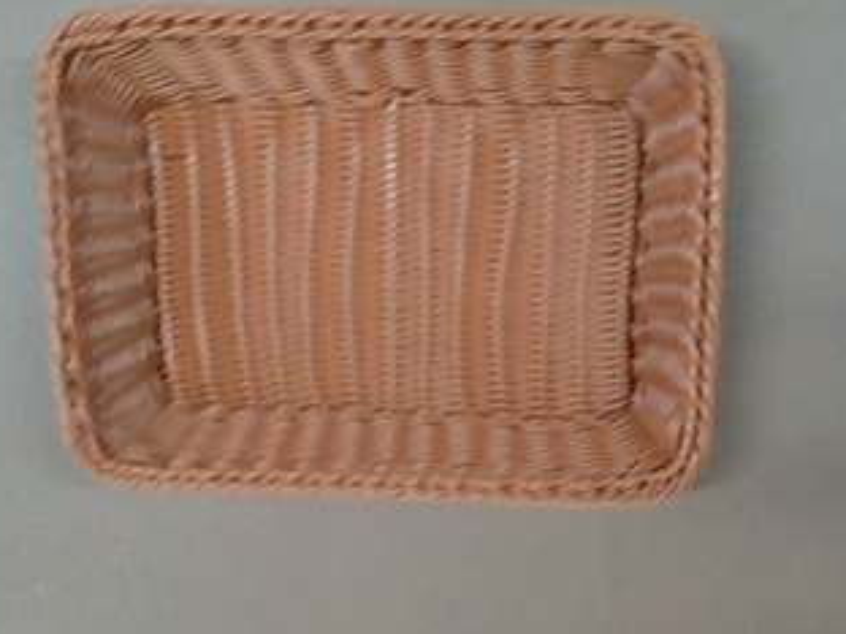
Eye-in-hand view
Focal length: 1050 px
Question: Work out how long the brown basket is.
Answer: Approximately 34.4 centimetres

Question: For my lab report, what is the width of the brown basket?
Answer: Approximately 24.3 centimetres

